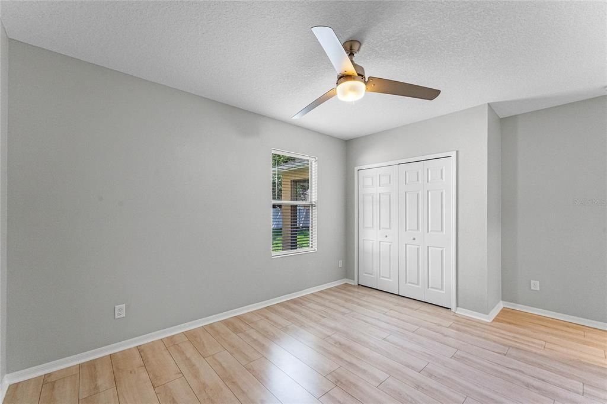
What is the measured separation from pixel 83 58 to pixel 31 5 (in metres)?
0.60

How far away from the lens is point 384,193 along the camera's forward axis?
416 cm

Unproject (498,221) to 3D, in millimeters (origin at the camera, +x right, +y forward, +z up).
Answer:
(2555, 3482, -260)

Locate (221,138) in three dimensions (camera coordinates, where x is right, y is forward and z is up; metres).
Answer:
(-0.97, 3.16, 0.76)

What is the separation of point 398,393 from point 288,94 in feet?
9.32

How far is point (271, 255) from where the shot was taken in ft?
11.9

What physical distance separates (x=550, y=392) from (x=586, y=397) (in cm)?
20

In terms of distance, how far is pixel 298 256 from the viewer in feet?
13.0

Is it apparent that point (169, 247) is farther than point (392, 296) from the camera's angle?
No

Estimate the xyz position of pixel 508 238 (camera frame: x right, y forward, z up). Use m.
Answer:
(2.70, 3.51, -0.48)

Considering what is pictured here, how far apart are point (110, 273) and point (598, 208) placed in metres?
5.02

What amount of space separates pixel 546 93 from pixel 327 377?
11.7 ft

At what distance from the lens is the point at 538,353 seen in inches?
93.6

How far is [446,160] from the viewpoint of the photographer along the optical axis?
11.5ft

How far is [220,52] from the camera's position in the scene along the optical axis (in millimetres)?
2145

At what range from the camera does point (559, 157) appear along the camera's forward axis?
3164 mm

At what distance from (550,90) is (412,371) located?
10.2 feet

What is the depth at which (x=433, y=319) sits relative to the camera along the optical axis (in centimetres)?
311

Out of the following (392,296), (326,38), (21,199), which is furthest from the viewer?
(392,296)

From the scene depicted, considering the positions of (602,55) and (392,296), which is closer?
(602,55)

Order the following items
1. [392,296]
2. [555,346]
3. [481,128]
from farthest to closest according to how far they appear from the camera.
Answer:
[392,296]
[481,128]
[555,346]

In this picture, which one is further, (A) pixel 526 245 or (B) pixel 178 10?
(A) pixel 526 245

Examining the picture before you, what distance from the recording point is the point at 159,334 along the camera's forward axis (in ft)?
8.65
